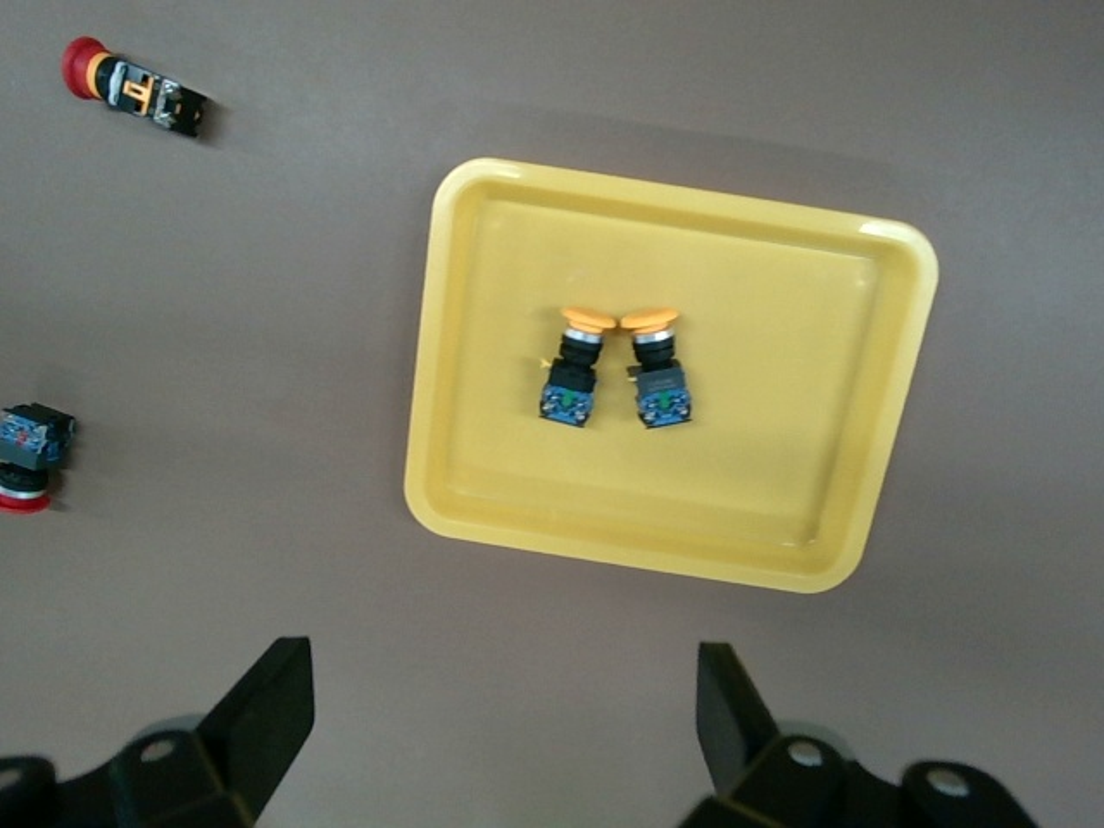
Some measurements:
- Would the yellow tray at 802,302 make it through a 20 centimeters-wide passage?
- no
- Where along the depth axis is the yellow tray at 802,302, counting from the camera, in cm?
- 46.8 centimeters
